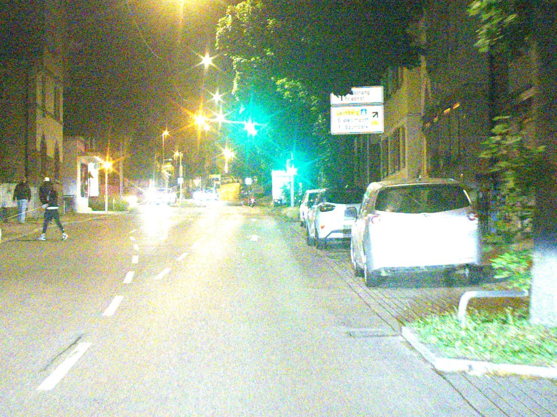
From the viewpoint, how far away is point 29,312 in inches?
655

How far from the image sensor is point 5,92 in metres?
62.4

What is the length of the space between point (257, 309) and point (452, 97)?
2448 cm

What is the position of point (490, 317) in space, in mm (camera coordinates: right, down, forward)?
(2196, 1120, 14533)

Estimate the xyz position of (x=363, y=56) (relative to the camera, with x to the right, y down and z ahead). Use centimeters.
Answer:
(234, -416, 3845)

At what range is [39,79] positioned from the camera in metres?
62.3

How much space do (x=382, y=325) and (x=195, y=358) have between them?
3.44 metres

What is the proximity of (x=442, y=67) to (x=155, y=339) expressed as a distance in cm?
3140

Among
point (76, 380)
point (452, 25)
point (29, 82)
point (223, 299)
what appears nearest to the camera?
point (76, 380)

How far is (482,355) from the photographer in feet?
37.8

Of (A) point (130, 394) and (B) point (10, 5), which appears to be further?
(B) point (10, 5)

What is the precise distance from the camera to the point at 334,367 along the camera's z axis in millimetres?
11656

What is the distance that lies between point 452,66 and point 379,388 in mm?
31295

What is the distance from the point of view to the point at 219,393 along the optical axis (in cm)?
1023

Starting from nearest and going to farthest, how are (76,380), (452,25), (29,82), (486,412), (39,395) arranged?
(486,412) → (39,395) → (76,380) → (452,25) → (29,82)

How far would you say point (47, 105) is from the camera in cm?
6232

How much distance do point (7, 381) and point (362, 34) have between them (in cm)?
2846

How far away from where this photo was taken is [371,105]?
38859 mm

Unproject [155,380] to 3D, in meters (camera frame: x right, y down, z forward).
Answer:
(-0.96, 1.33, 10.87)

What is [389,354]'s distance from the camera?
1260 centimetres

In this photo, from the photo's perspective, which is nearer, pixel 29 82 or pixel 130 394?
pixel 130 394

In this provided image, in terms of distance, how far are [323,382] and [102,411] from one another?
2.12 m

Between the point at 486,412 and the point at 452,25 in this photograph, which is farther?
the point at 452,25
